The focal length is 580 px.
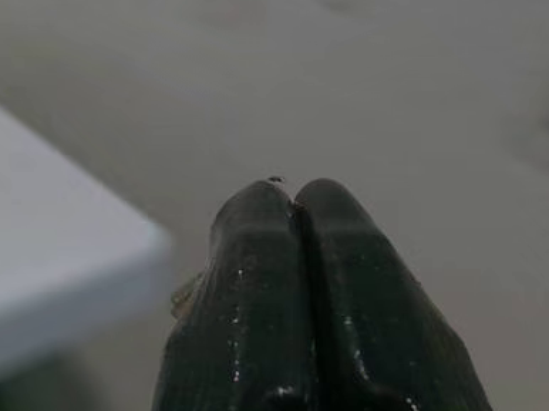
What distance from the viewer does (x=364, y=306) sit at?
0.215 feet

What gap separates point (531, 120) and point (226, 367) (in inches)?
11.12

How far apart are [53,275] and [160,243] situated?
6.8 centimetres

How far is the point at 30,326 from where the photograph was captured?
11.35 inches

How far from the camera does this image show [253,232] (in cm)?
7.5

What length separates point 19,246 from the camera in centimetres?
31.8

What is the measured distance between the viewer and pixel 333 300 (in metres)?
0.07

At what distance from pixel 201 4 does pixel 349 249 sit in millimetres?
398

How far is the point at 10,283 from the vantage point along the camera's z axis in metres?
0.29

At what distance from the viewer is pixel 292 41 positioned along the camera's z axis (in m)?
0.39

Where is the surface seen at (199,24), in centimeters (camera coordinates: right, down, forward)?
(-5.9, -14.1, 43.9)

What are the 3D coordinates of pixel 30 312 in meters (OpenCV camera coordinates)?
(-0.124, 0.054, 0.286)

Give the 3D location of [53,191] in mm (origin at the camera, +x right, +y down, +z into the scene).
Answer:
(-148, -10, 374)

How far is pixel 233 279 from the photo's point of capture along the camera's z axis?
0.07 metres

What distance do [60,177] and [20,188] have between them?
29 mm

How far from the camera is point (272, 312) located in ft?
0.21

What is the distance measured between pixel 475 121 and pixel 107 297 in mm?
226
